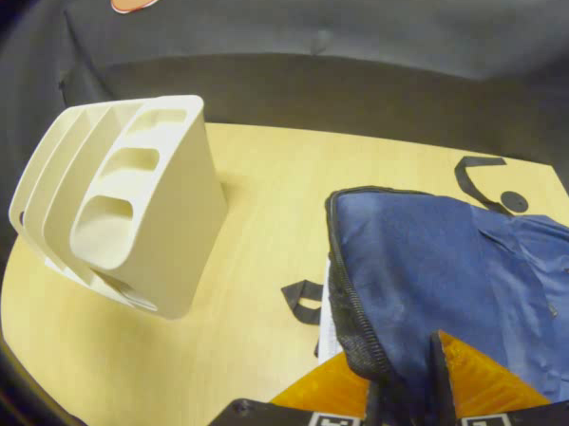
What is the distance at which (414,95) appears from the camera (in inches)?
19.56

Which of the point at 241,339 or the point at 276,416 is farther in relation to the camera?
the point at 241,339

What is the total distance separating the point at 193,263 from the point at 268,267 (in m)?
0.10

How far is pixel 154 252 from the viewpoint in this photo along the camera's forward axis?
0.30m

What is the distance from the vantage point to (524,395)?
0.202ft

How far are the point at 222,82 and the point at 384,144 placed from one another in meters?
0.38

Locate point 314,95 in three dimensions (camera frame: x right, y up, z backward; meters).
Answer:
(0.044, 0.260, -0.577)

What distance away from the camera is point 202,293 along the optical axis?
0.40 meters

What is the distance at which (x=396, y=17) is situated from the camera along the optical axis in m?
0.40

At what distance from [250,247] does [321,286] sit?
4.84 inches

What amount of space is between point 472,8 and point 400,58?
0.525ft

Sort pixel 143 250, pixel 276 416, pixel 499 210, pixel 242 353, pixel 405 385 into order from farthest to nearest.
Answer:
pixel 499 210 → pixel 242 353 → pixel 143 250 → pixel 405 385 → pixel 276 416

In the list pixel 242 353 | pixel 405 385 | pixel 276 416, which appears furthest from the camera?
pixel 242 353

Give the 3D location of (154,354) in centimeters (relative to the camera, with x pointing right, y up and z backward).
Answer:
(-19.1, -19.3, -34.4)

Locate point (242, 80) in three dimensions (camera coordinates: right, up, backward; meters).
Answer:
(-0.109, 0.305, -0.601)

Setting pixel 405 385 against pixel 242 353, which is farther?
pixel 242 353

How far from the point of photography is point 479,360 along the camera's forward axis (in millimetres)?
92

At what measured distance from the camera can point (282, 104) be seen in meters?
0.62

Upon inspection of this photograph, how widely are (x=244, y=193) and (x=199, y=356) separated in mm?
303

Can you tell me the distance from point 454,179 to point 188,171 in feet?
1.45

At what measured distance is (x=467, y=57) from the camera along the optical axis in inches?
15.51

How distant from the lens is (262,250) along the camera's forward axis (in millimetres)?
443

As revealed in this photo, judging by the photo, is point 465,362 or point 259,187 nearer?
point 465,362
